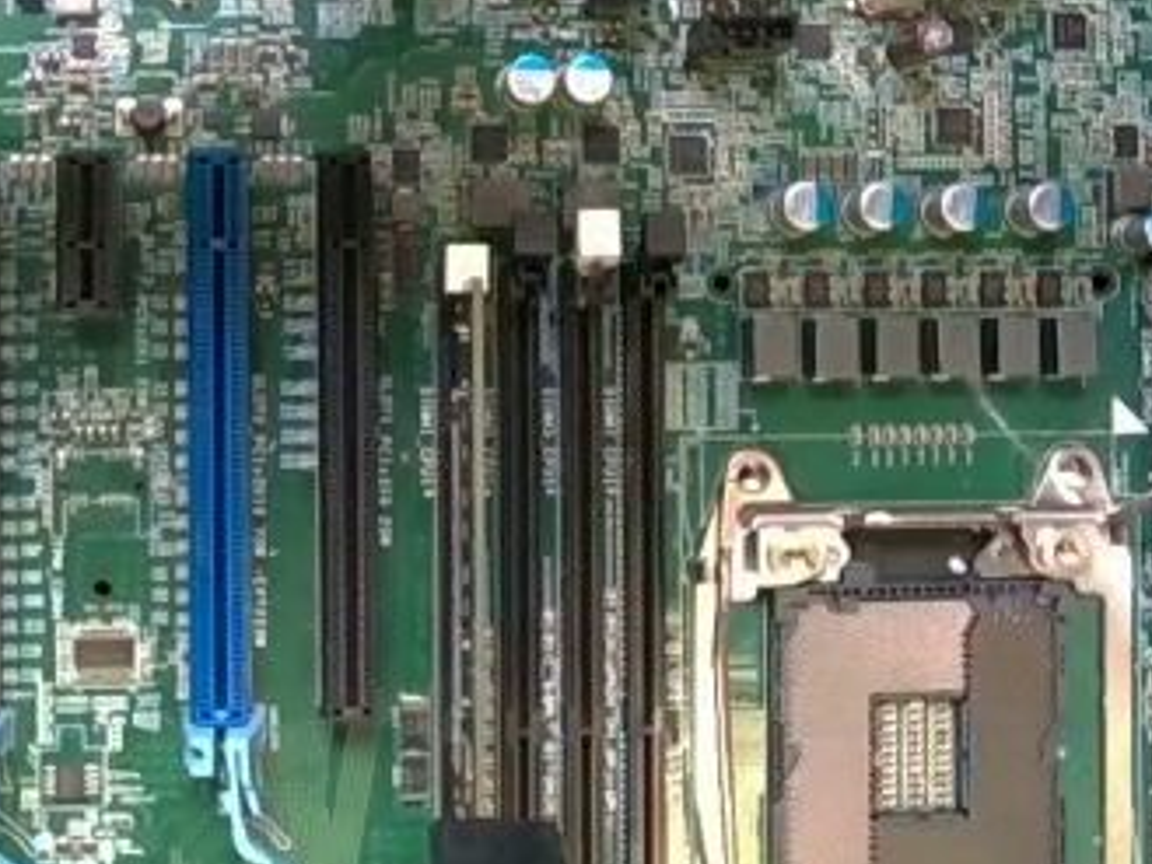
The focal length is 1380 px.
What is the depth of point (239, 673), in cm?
22.0
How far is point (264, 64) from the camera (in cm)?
22.8
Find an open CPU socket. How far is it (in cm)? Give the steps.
Position in the image: (908, 722)
Edges: (690, 734), (1131, 723)
Size in pixels = √((1131 - 690)² + (734 - 723)²) = 441 px
Actual size ≈ 7.8 cm
Distance from the camera = focal length · actual size / size in pixels = 1380 · 7.8 / 441 = 24.4 cm
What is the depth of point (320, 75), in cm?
22.9
